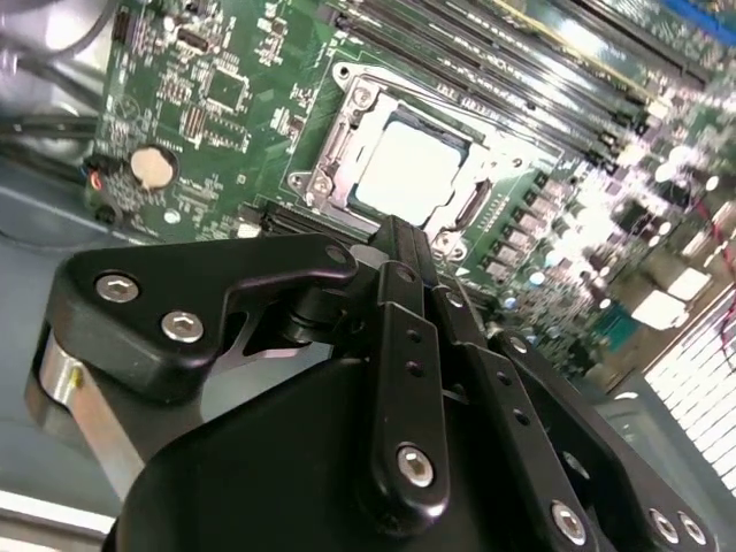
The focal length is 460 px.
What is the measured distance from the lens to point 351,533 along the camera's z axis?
60 millimetres

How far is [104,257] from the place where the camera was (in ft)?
0.26

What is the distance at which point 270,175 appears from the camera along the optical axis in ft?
0.75

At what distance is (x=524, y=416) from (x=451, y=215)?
15.8 centimetres

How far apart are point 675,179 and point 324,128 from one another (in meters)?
0.18

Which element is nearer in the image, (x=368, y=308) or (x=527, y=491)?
(x=527, y=491)

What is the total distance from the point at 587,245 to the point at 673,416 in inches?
3.77

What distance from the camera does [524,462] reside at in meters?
0.07

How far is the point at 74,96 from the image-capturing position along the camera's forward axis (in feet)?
0.73

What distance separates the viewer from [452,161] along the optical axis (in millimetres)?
218

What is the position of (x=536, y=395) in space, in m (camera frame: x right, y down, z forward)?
(0.041, 0.029, 0.109)

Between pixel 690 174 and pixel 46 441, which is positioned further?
pixel 690 174

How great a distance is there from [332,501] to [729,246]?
0.26 metres

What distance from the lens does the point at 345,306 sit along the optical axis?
112 millimetres

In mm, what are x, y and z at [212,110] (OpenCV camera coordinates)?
(-73, -76, 214)

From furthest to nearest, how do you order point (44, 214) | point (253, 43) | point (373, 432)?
1. point (44, 214)
2. point (253, 43)
3. point (373, 432)

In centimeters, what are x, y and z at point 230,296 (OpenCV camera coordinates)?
(-2.6, 0.5, 8.7)

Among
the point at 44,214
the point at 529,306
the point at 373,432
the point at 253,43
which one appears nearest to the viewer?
the point at 373,432

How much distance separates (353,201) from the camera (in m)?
0.23

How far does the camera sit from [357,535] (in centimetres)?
6.0

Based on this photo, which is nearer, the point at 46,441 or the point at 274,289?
the point at 274,289

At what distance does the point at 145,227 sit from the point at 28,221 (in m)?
0.05

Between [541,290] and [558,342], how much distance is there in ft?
0.14
